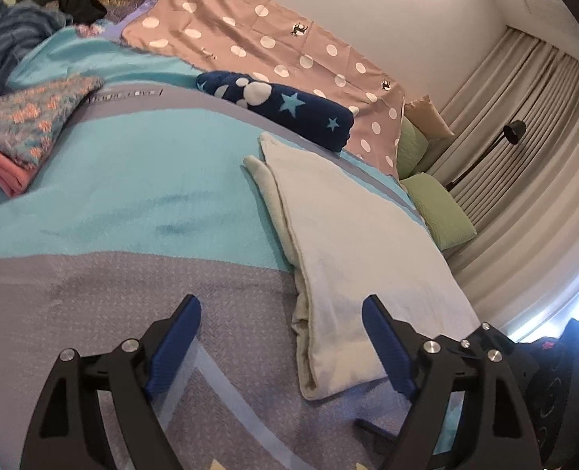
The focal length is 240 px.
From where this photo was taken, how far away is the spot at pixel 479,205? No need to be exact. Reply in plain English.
About 117 cm.
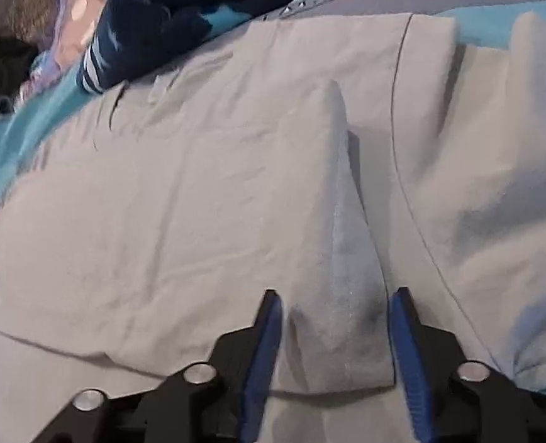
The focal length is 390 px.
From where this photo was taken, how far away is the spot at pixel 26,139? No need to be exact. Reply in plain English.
About 75 cm.
